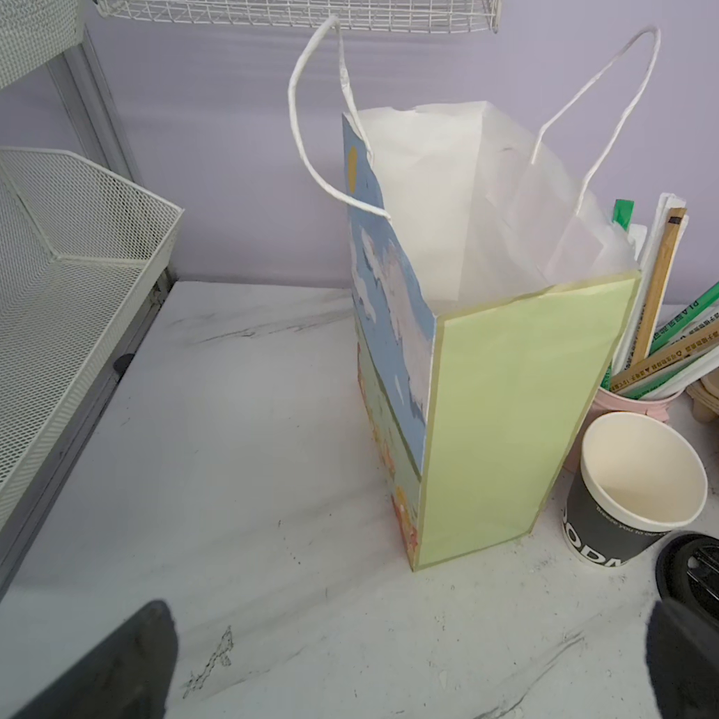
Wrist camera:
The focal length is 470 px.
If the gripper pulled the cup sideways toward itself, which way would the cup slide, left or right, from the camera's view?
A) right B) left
B
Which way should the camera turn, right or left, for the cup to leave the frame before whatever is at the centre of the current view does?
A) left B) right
A
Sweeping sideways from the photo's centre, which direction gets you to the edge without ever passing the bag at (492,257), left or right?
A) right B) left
B
